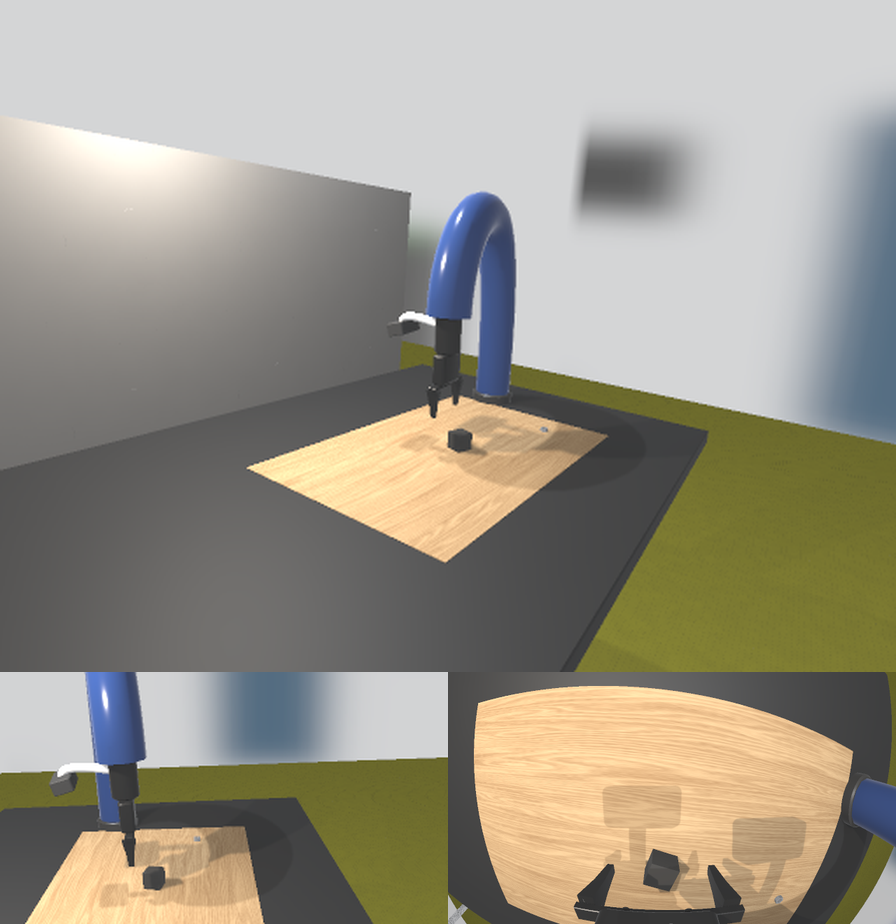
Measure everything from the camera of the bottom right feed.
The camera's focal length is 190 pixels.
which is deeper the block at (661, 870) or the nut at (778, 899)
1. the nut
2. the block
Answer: 1. the nut
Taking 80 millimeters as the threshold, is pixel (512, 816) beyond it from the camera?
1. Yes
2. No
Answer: 1. Yes
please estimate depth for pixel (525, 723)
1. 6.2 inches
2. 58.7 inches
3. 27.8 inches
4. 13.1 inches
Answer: 1. 6.2 inches
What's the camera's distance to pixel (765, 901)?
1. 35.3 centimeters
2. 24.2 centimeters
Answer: 2. 24.2 centimeters
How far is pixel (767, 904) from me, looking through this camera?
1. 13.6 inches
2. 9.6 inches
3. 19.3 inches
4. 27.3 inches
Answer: 2. 9.6 inches
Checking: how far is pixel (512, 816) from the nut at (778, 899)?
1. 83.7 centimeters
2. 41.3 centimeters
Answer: 2. 41.3 centimeters
